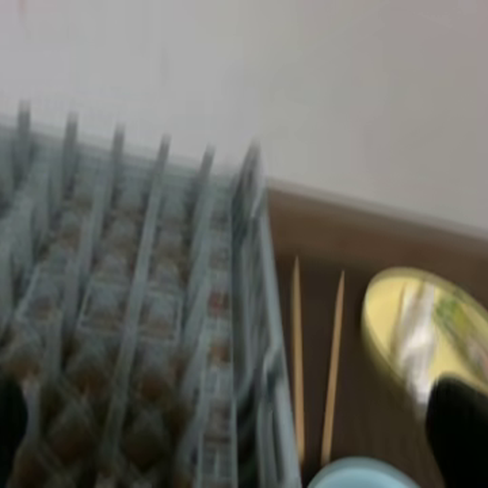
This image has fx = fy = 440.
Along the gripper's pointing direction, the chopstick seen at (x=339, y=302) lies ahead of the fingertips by 36.6 centimetres.
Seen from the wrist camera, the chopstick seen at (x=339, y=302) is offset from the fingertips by 14.0 centimetres to the right.
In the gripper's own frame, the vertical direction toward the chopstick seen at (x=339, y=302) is down.
